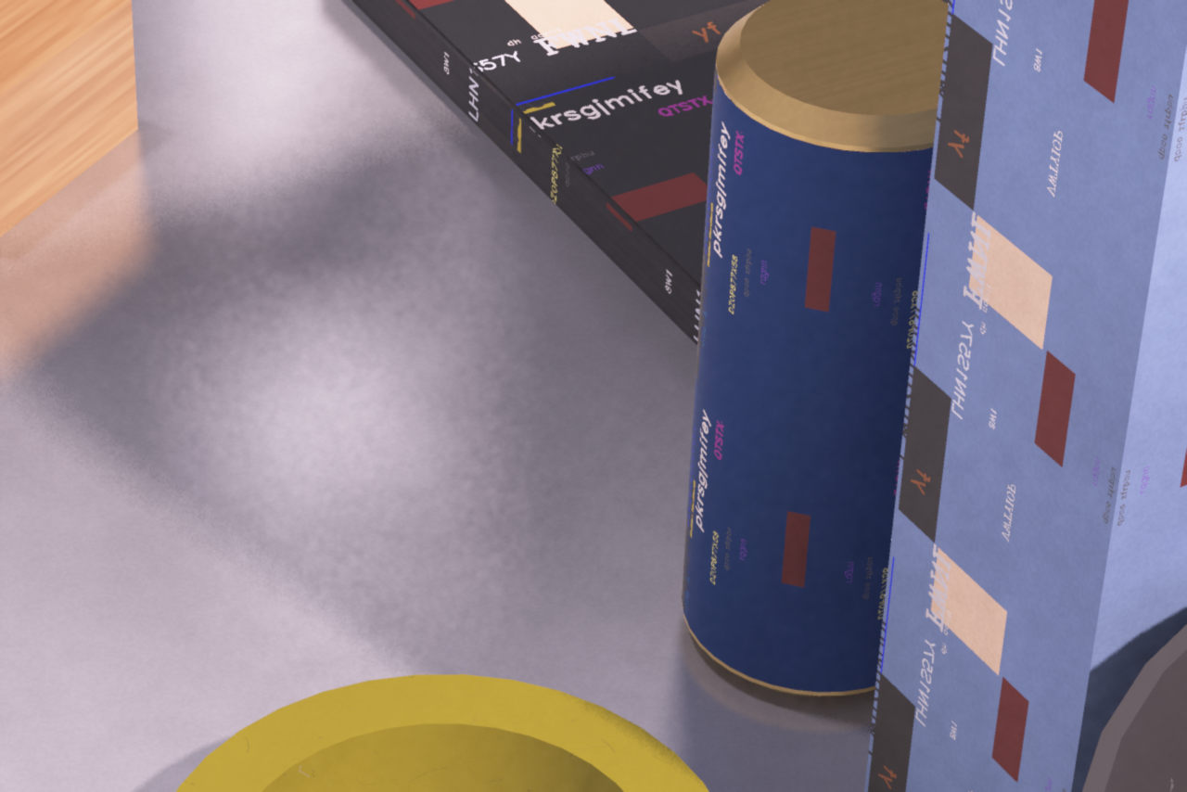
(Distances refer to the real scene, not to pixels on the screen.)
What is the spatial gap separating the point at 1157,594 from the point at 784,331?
112 millimetres

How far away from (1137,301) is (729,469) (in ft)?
0.54

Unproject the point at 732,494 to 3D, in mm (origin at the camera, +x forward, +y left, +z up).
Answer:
(671, -26, -19)

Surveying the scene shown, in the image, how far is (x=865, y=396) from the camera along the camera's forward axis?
2.121 ft

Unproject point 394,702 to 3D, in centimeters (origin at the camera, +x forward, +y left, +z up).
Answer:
(65.4, 3.6, -5.6)

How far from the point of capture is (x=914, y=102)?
0.62m

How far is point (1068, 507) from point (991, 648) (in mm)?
41

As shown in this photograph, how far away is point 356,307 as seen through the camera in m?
0.80

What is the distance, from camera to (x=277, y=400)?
2.515 feet

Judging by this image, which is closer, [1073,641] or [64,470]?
[1073,641]

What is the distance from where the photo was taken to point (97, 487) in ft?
2.43

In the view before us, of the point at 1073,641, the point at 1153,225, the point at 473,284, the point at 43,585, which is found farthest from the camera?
the point at 473,284

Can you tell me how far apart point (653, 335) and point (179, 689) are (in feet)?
0.50

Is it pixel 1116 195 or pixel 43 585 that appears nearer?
pixel 1116 195

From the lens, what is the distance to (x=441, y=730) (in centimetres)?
65.1

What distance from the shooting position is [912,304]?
63.6 cm

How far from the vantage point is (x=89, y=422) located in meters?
0.76

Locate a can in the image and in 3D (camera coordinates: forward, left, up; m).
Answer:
(808, 334), at (0.640, -0.038, 0.011)
